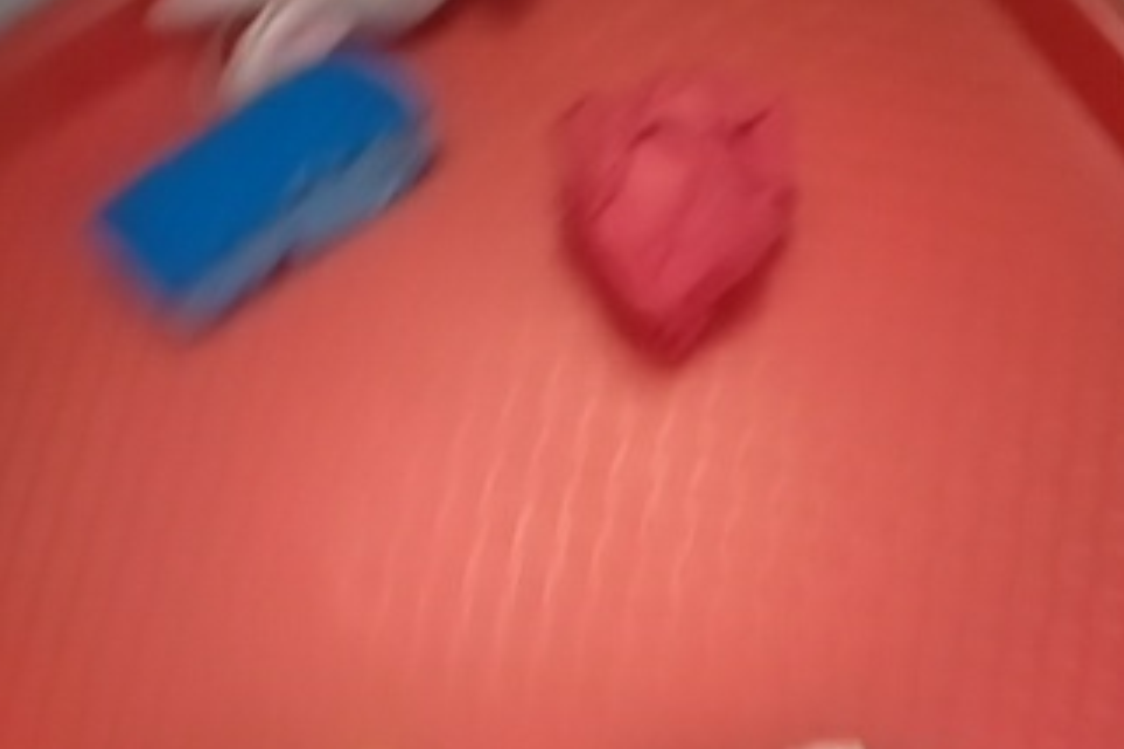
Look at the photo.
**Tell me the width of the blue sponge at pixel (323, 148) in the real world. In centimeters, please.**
about 3.7cm

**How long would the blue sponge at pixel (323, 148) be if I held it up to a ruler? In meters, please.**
about 0.076m

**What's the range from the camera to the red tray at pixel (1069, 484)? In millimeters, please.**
about 247mm

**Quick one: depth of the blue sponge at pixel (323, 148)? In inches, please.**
about 10.3in

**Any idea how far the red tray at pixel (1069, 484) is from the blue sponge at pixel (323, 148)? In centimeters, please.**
about 18.2cm

